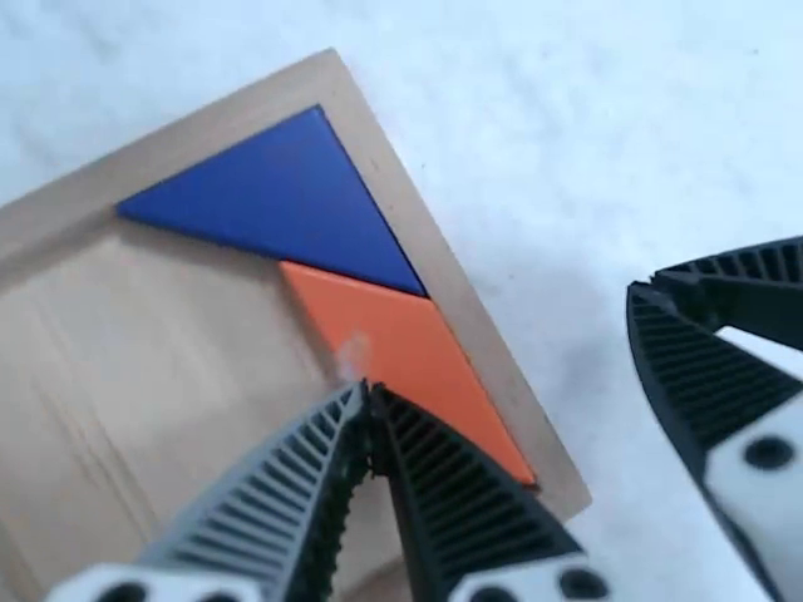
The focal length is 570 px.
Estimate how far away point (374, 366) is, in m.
0.12
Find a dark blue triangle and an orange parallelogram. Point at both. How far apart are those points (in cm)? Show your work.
Dark blue triangle: at (282, 195), depth ~ 12.2 cm
Orange parallelogram: at (414, 354), depth ~ 12.5 cm
Offset across the image ~ 4.5 cm
Depth offset = 12.5 - 12.2 = 0.3 cm
Total distance = sqrt(offset across the image**2 + depth offset**2) = sqrt(4.5**2 + 0.3**2) = 4.5 cm
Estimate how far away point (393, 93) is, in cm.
13.5
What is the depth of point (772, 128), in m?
0.15
